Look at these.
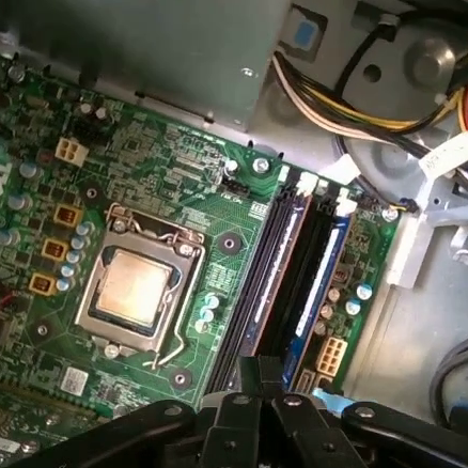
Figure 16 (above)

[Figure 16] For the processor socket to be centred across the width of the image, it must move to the right.
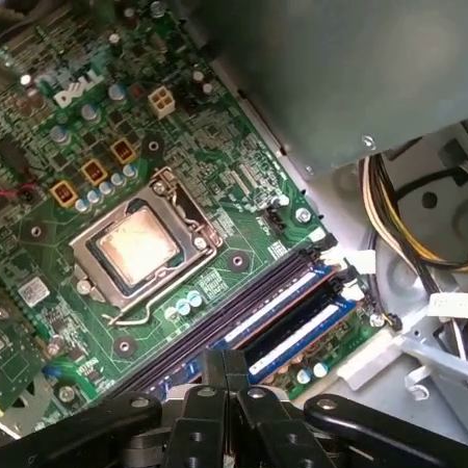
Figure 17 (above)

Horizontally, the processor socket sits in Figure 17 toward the left.
